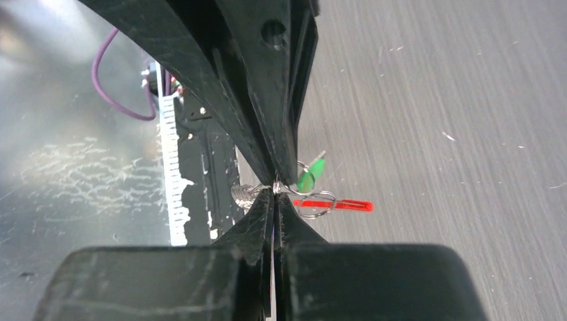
Let me know the depth of point (471, 31). Answer in a sentence.
Answer: The camera is separated from point (471, 31) by 54 centimeters.
I'm wondering how far point (146, 84) is from point (377, 32). Answer in a sentence.
Answer: distance from point (377, 32) to point (146, 84) is roughly 45 centimeters
Camera-to-point (504, 61) range? Answer in a sentence.
Answer: From the lens, point (504, 61) is about 53 centimeters away.
What is the distance between the camera and point (377, 32)? Answer in a sentence.
Answer: Measured from the camera, point (377, 32) is 55 centimeters away.
I'd like the distance from the camera to point (543, 157). Answer in a sentence.
Answer: Relative to the camera, point (543, 157) sits at a depth of 49 centimeters.
